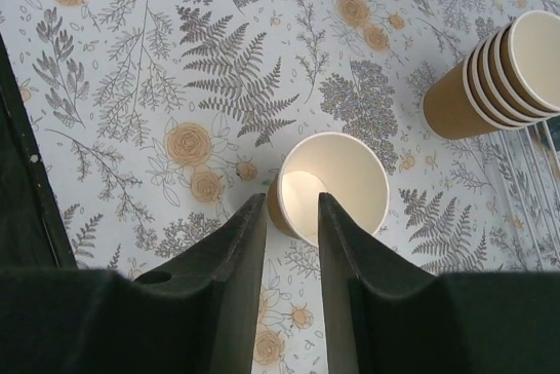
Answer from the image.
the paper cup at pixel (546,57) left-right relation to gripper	Right
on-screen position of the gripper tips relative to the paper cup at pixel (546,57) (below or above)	Below
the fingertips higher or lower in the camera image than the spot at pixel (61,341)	Higher
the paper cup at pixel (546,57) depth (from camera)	32.6 cm
